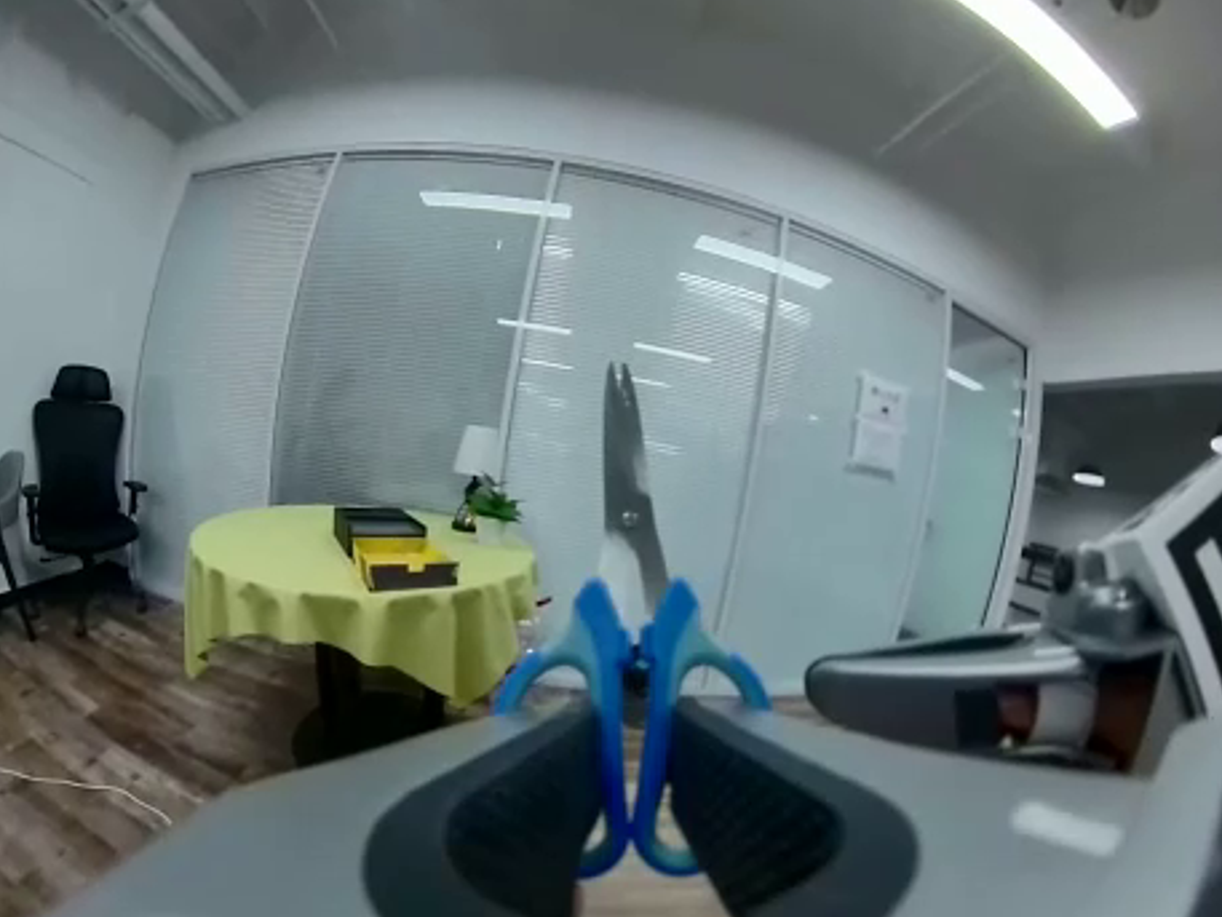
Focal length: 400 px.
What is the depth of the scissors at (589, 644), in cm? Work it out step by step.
Real size ≈ 5.9 cm
Edge pixels: (508, 679), (695, 600)
Apparent size = √((695 − 508)² + (679 − 600)²) = 203 px
Depth = focal length × real size ÷ apparent size = 400 × 5.9 ÷ 203 = 11.6 cm
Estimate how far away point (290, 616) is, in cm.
62.4
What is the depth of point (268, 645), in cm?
142.5
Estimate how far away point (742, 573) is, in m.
1.826
